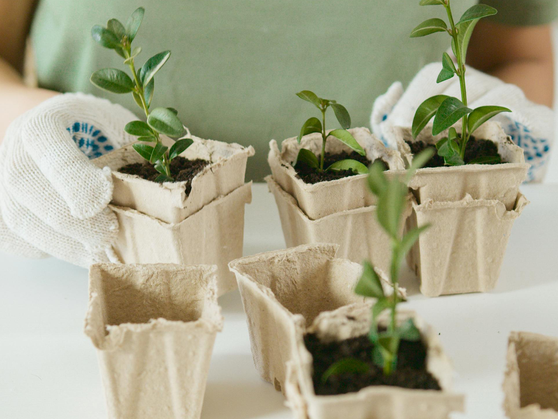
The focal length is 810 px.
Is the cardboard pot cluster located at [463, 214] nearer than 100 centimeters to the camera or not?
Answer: yes
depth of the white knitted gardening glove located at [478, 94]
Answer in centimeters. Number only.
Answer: 65.9
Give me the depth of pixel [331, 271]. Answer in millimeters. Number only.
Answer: 458
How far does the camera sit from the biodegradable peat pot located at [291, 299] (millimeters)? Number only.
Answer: 460
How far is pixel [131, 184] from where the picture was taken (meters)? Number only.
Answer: 0.489
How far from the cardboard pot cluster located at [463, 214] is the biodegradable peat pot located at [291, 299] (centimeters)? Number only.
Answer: 13.1
